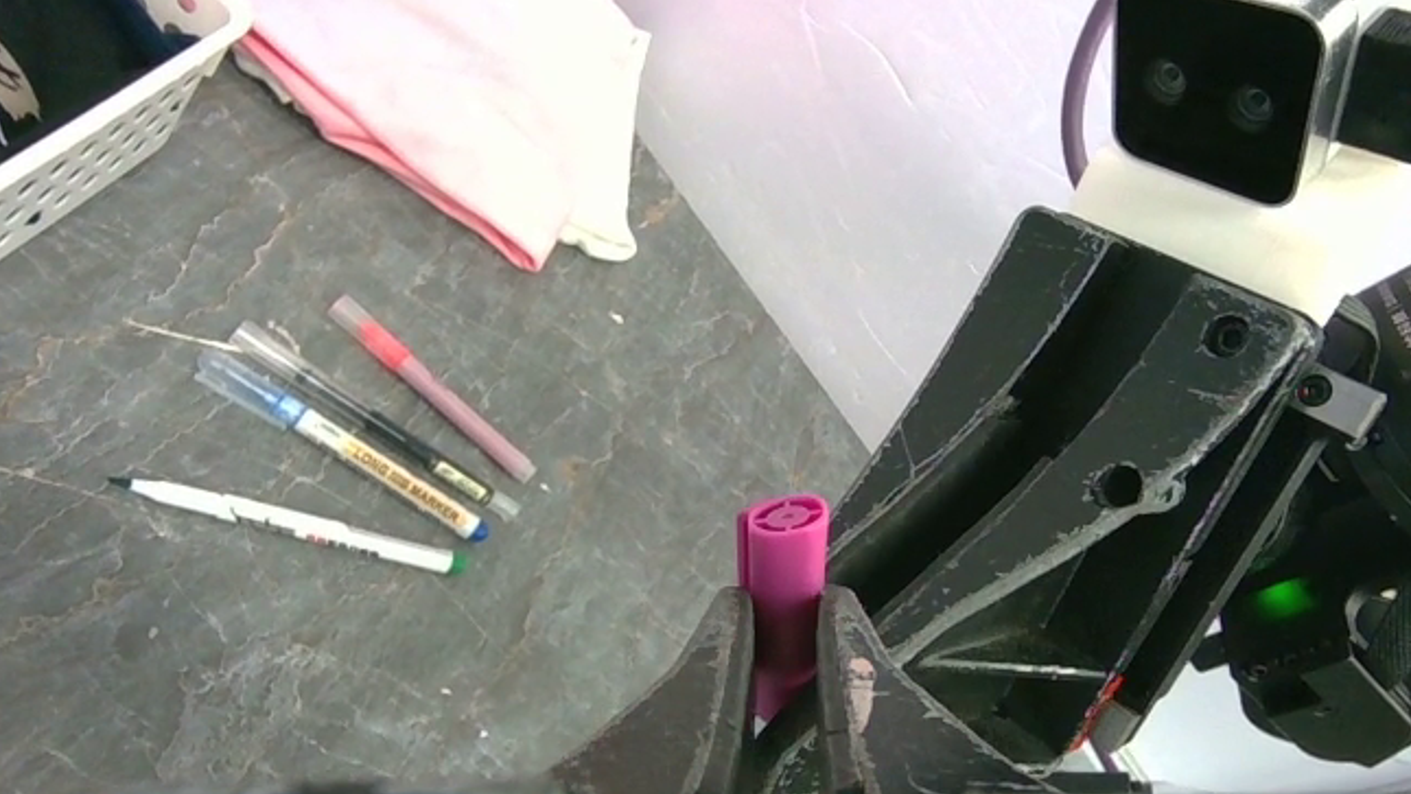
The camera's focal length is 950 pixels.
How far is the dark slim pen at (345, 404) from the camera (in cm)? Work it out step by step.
True size ≈ 14.1 cm
Endpoints: (237, 330), (512, 518)
Size in the image = √((512 − 237)² + (518 − 330)²) = 333 px
Depth = focal length × true size / size in the image = 950 × 14.1 / 333 = 40.2 cm
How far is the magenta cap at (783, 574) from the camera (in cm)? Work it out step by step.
True size ≈ 3.0 cm
Endpoints: (783, 499), (783, 707)
Size in the image = 707 − 499 = 208 px
Depth = focal length × true size / size in the image = 950 × 3.0 / 208 = 13.7 cm
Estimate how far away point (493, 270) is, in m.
0.523
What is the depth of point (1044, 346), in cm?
18.1
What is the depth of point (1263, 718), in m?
0.288
